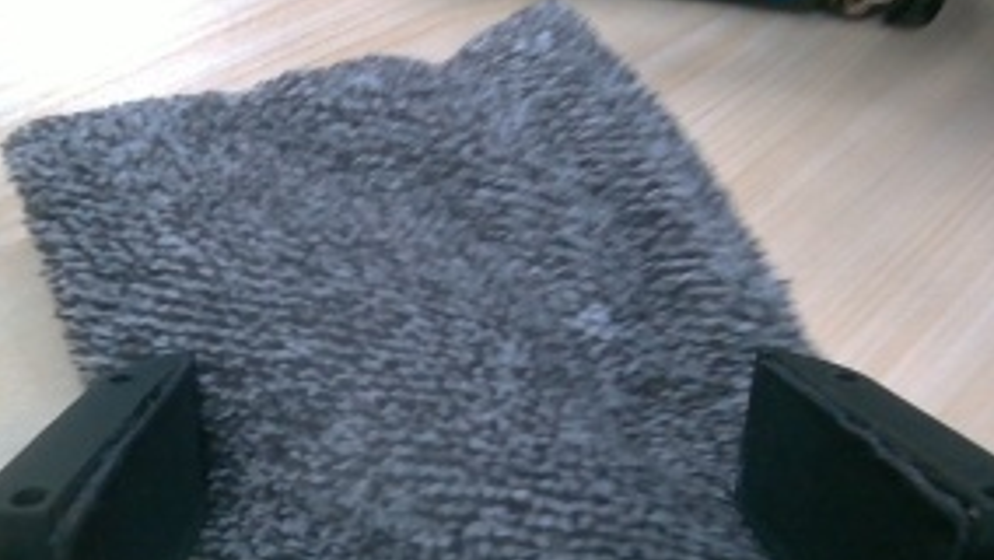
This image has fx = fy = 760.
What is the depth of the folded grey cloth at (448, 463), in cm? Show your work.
True size ≈ 9.1 cm
Edges: (200, 558), (802, 330)
Size in the image = √((802 - 200)² + (558 - 330)²) = 644 px
Depth = focal length × true size / size in the image = 760 × 9.1 / 644 = 10.7 cm
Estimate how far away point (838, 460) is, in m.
0.076
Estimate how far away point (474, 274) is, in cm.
11.9
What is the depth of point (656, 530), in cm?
9.3
